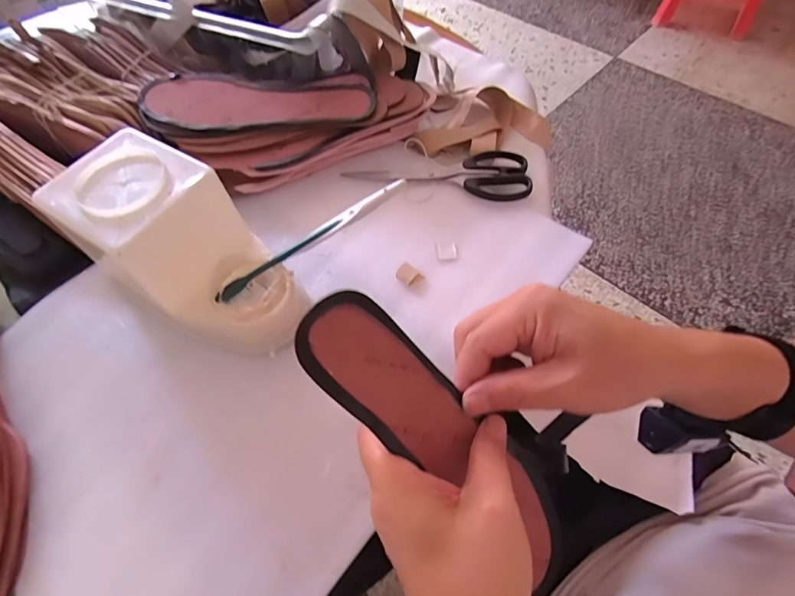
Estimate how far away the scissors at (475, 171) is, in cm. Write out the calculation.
Opposite edges: (341, 175), (529, 176)
Actual size across the view ≈ 20.8 cm
Size in pixels = sqrt((529 - 341)^2 + (176 - 175)^2) = 188 px
Focal length ≈ 430 px
Depth = focal length * actual size / size in pixels = 430 * 20.8 / 188 = 47.6 cm
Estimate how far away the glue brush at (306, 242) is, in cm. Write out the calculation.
Opposite edges: (216, 301), (404, 178)
Actual size across the view ≈ 19.1 cm
Size in pixels = sqrt((404 - 216)^2 + (301 - 178)^2) = 225 px
Depth = focal length * actual size / size in pixels = 430 * 19.1 / 225 = 36.5 cm
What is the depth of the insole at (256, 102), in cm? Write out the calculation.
Opposite edges: (139, 111), (373, 90)
Actual size across the view ≈ 25.2 cm
Size in pixels = sqrt((373 - 139)^2 + (111 - 90)^2) = 235 px
Depth = focal length * actual size / size in pixels = 430 * 25.2 / 235 = 46.1 cm
